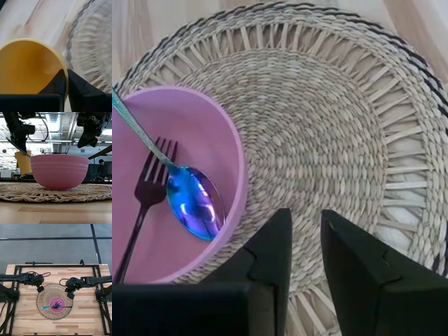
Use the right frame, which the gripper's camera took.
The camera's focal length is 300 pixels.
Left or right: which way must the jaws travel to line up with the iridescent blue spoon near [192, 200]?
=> left
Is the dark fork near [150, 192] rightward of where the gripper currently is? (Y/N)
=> N
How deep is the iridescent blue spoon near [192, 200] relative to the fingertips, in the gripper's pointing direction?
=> around 0.127 m
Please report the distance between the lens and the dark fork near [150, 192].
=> around 0.252 m
